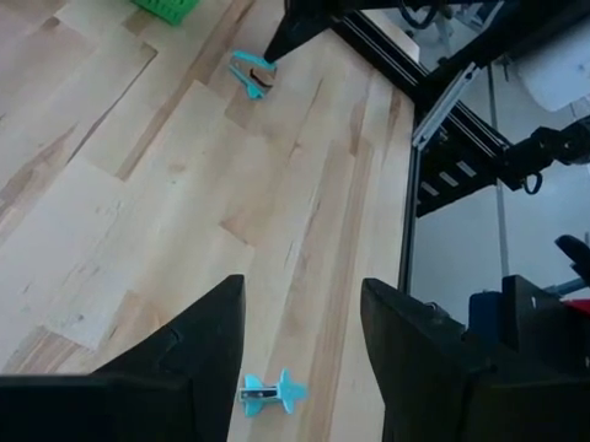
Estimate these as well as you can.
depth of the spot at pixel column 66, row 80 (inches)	13.0
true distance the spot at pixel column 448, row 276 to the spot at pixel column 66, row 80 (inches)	73.5
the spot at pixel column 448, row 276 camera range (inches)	75.3
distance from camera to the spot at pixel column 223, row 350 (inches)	3.0
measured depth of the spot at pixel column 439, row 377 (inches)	2.7
